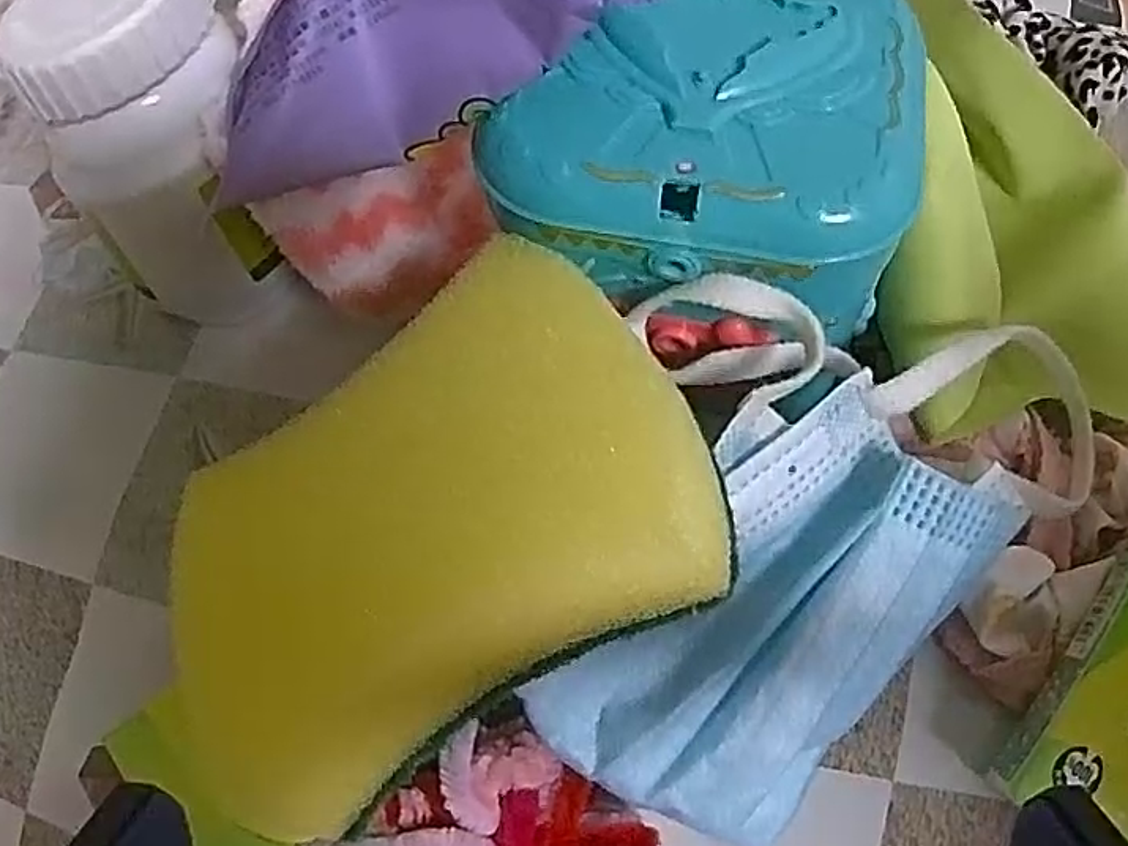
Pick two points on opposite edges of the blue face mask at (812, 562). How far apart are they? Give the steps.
Actual size ~ 8.9 cm
Edge pixels: (709, 832), (880, 387)
Size in the image = sqrt((880 - 709)**2 + (832 - 387)**2) = 477 px
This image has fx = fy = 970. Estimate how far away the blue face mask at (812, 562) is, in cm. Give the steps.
Distance = focal length * actual size / size in the image = 970 * 8.9 / 477 = 18.1 cm
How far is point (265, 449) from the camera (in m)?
0.168
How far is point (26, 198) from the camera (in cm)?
28.1
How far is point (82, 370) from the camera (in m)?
0.252
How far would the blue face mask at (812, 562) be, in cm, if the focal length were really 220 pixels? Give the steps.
Distance = focal length * actual size / size in the image = 220 * 8.9 / 477 = 4.1 cm
